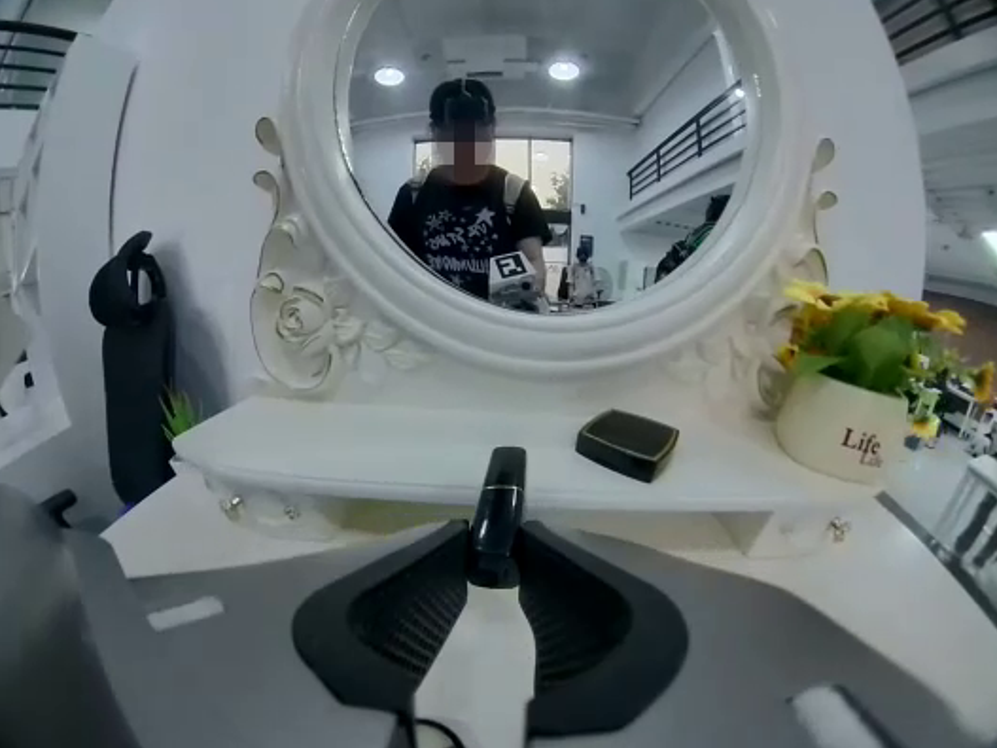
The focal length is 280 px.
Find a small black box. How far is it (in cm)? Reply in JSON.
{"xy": [629, 444], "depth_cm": 19.3}
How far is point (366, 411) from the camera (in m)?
0.279
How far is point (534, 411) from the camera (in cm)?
27.7
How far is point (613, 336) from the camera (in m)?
0.231
